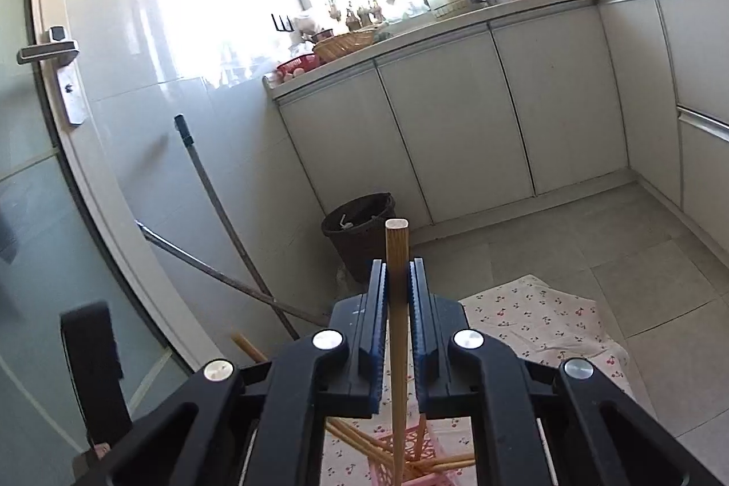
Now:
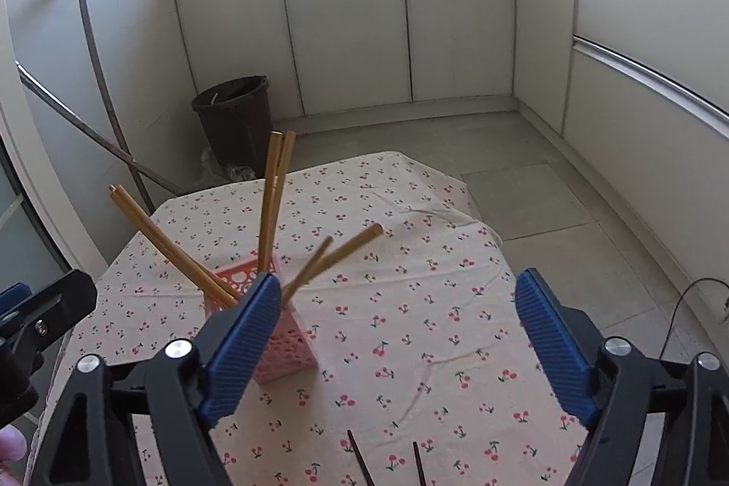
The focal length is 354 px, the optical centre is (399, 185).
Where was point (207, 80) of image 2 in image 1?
[332, 200]
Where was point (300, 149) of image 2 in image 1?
[434, 257]
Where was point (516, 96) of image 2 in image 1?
[633, 169]
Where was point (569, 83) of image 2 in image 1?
[682, 155]
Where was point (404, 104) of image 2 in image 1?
[528, 199]
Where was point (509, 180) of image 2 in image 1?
[637, 266]
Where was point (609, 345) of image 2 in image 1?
on the gripper
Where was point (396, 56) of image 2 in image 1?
[513, 154]
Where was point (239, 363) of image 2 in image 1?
on the gripper
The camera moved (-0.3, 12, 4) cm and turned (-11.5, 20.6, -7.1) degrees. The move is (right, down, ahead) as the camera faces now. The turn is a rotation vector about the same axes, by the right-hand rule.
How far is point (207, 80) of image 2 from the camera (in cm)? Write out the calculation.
Same point in image 1: (332, 200)
Lens distortion: too large to triangulate
Depth ≈ 111.9 cm
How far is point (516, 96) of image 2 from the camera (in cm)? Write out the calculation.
Same point in image 1: (633, 169)
Lens distortion: too large to triangulate
Depth ≈ 129.8 cm
